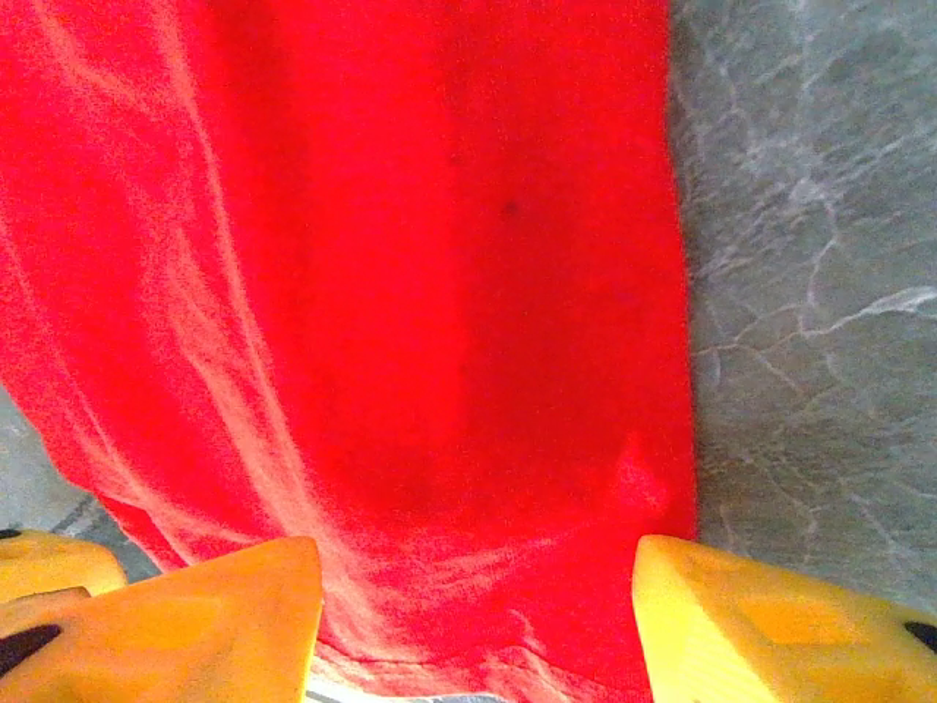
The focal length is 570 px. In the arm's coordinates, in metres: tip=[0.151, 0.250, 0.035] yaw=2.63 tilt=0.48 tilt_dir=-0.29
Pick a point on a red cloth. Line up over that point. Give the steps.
Red cloth: at (343, 259)
Spot straight below the gripper: (509, 506)
Offset right in the image ≈ -0.032 m
Offset up in the image ≈ 0.041 m
Image right, in the arm's axes = (cos(yaw), sin(yaw)) = (cos(2.63), sin(2.63)) = (-0.872, 0.490)
Image up, in the arm's axes = (-sin(yaw), cos(yaw)) = (-0.490, -0.872)
Move = offset right × image right + offset up × image up = -0.032 × (-0.872, 0.490) + 0.041 × (-0.490, -0.872) = (0.008, -0.051) m
New position = tip + move = (0.151, 0.250) + (0.008, -0.051) = (0.159, 0.199) m
Distance to move = √(0.008² + (-0.051)²) = 0.052 m
Lined up to begin with (within 0.02 m)? 0.052 ≥ 0.02, so no
